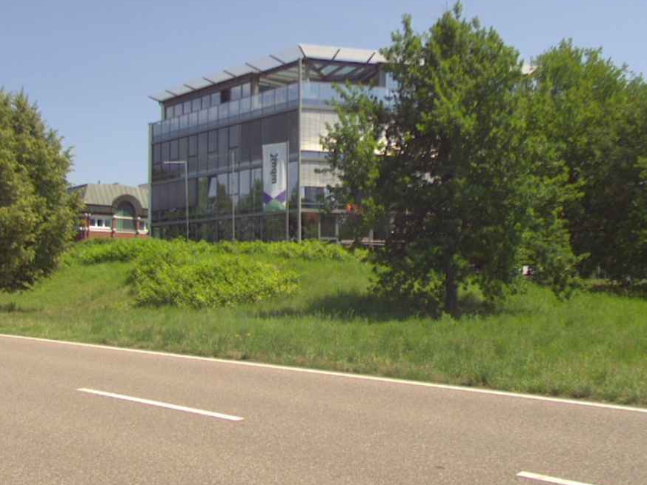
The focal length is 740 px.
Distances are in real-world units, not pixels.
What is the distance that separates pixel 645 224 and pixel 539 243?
509 inches

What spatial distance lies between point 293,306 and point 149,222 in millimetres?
48737

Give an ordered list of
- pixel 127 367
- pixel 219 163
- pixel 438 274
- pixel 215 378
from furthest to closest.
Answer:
pixel 219 163, pixel 438 274, pixel 127 367, pixel 215 378

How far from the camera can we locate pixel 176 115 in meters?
62.5

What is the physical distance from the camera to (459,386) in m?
9.71

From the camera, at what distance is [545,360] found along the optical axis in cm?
1205

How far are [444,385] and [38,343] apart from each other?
34.1ft

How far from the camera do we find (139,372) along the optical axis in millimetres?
11182

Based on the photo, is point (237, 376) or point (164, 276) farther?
point (164, 276)

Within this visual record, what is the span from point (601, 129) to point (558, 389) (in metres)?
29.8

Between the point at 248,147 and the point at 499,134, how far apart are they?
30.6 m

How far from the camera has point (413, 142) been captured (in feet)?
81.2

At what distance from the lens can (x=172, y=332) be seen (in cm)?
1779

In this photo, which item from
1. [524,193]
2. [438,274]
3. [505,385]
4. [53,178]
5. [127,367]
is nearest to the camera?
[505,385]

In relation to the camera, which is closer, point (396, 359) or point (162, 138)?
point (396, 359)

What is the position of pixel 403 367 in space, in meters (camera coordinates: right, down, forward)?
(1.17, 1.82, 11.13)

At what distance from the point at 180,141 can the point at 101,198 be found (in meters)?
17.0

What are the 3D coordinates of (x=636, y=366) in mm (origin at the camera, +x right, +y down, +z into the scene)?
(4611, 1791, 11369)

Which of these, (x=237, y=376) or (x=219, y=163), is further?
(x=219, y=163)

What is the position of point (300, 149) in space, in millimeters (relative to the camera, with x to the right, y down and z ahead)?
(-1577, -5847, 47970)

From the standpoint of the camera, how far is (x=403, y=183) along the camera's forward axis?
23.3 m

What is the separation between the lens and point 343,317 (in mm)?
23848

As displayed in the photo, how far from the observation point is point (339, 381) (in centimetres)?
1038
